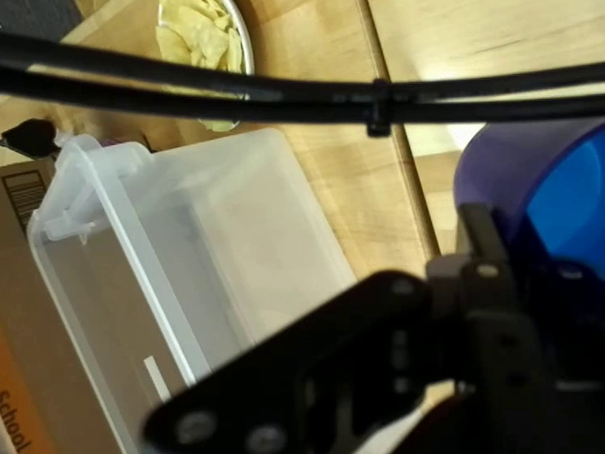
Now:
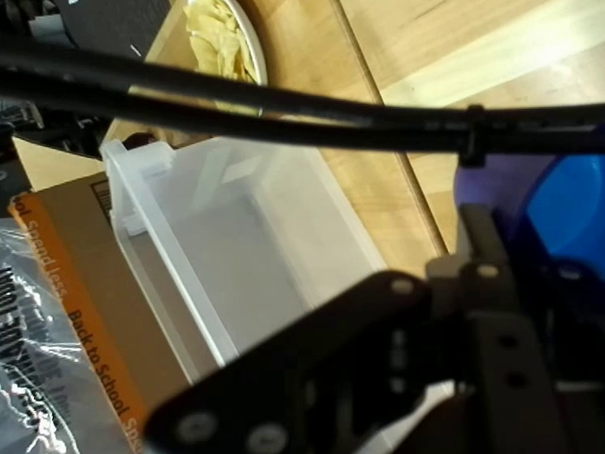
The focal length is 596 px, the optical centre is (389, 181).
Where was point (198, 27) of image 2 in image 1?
[175, 18]
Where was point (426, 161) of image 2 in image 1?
[449, 197]
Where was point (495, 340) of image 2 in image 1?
on the gripper
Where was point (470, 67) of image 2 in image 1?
hidden
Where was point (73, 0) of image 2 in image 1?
out of view
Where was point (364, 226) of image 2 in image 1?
[345, 255]
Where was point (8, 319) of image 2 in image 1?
out of view
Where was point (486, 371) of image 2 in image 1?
on the gripper
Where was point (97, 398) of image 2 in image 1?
out of view
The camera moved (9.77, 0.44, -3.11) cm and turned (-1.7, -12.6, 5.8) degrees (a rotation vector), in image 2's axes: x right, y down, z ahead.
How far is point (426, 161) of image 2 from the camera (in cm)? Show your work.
Same point in image 1: (449, 197)
Lens distortion: small
With the camera's turn undone = (449, 197) rotated by (1.7, 12.6, -5.8) degrees = (587, 166)
Parallax in x = 587 − 426 = 161 px
Pixels from centre = 587 − 389 = 198 px
Depth = (focal length × move right − pixels from centre × move ahead) / parallax = (596 × 9.77 − 198 × (-3.11)) / 161 = (5822.92 − (-615.78)) / 161 = 6438.7 / 161 = 40.0 cm
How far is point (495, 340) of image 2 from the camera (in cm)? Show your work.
Same point in image 1: it moves with the camera, so can't triangulate
Estimated depth ≈ 9.5 cm
